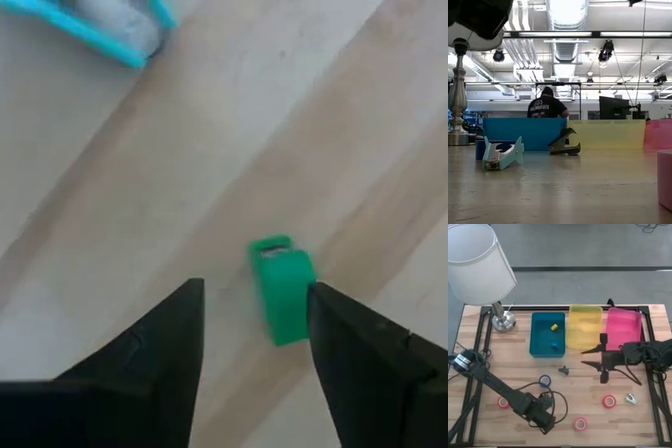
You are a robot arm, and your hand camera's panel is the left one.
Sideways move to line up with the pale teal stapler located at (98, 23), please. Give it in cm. 4.5 cm left
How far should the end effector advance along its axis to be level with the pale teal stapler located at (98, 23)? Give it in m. about 0.033 m
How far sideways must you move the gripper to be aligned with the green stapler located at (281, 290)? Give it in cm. 1.0 cm right
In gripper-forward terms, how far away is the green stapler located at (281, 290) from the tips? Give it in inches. about 0.9 in
